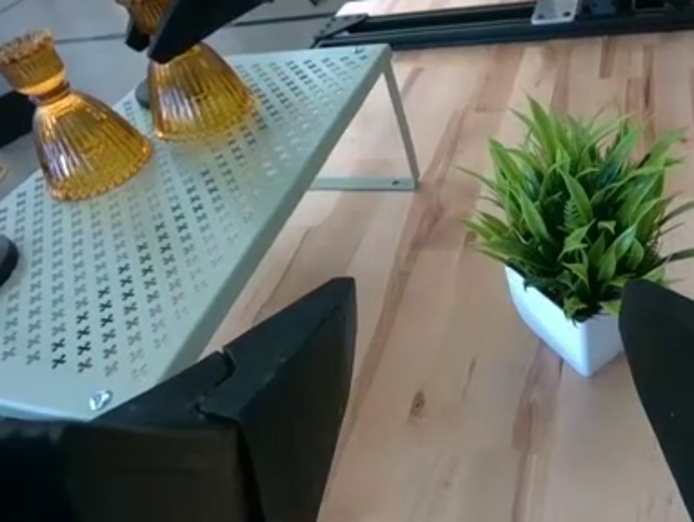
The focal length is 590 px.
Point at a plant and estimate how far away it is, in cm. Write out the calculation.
Location: (575, 193)
Opposite edges: (494, 256), (673, 145)
Size in the image = √((673 - 494)² + (256 - 145)²) = 211 px
Real size ≈ 10.6 cm
Distance from the camera = focal length · real size / size in the image = 590 · 10.6 / 211 = 29.6 cm
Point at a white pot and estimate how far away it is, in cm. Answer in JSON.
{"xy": [587, 341], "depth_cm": 31.7}
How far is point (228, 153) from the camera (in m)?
0.376
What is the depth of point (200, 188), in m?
0.350
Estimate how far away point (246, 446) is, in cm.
6.0
